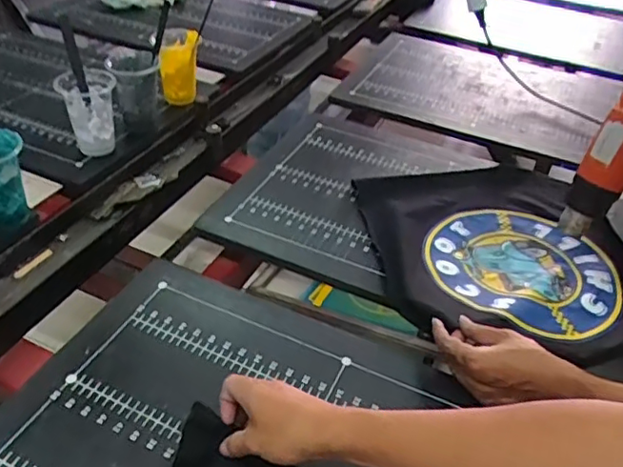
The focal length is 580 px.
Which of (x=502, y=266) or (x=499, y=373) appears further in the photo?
(x=502, y=266)

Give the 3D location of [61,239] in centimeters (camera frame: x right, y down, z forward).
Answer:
(-33.2, 0.8, 77.6)

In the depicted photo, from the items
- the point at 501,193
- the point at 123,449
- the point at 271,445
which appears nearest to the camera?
the point at 271,445

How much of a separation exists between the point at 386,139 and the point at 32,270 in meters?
0.587

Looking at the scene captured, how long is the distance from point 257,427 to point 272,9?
124.7 cm

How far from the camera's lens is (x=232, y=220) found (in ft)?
2.725

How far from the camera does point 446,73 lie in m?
1.215

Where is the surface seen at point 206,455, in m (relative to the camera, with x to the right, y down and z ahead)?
(-0.094, 0.198, 0.522)

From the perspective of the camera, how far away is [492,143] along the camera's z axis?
3.361ft

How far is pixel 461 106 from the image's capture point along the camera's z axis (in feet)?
3.656

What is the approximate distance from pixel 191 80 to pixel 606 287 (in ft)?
2.466

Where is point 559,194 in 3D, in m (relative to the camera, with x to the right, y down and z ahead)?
(0.388, -0.060, 0.913)

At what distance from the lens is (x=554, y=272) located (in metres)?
0.767

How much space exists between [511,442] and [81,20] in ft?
4.398

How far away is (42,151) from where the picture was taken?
3.033 ft

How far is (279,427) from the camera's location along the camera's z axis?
0.481 metres

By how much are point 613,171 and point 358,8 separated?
42.21 inches

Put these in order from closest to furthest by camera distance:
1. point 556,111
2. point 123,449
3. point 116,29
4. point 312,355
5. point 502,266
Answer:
point 123,449
point 312,355
point 502,266
point 556,111
point 116,29

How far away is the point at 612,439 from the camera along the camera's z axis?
1.157 feet

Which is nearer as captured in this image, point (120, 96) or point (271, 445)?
point (271, 445)

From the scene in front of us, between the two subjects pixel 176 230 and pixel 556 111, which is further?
pixel 176 230

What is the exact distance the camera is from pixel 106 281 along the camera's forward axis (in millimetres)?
860

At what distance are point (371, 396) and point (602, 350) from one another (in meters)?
0.275
